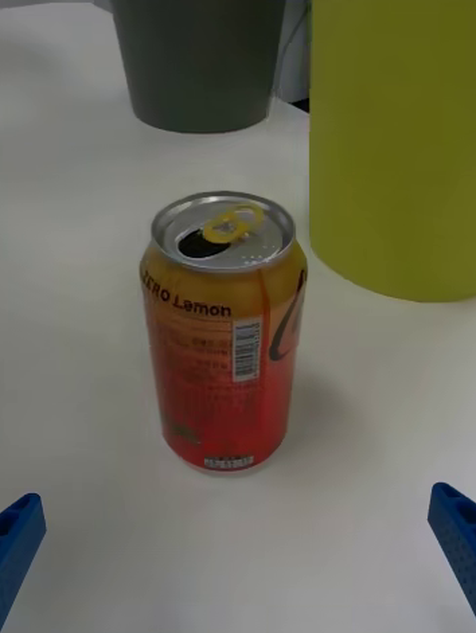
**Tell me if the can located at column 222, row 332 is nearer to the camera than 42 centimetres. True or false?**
True.

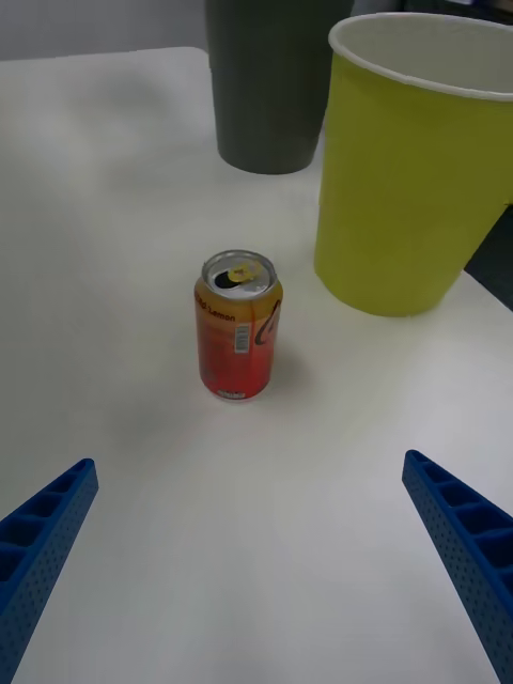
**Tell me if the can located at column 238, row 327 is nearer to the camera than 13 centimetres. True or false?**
False.

